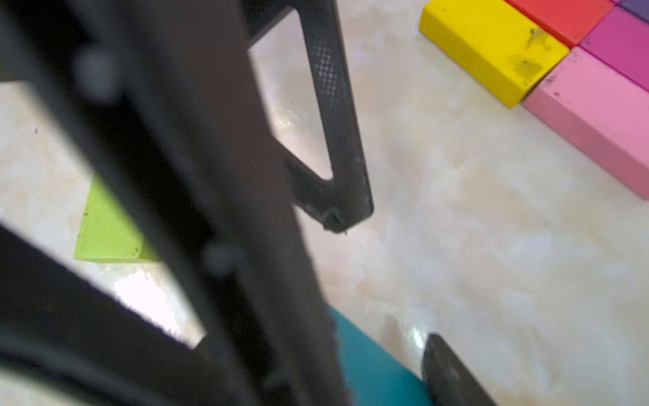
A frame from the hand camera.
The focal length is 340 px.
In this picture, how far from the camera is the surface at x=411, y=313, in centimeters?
About 13.7 cm
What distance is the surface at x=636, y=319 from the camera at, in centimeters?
About 13.1 cm
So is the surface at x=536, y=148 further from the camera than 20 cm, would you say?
No
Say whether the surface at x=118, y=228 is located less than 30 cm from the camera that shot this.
Yes
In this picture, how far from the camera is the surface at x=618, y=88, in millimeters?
About 138 mm
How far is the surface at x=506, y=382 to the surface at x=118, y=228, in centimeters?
About 15.9 cm
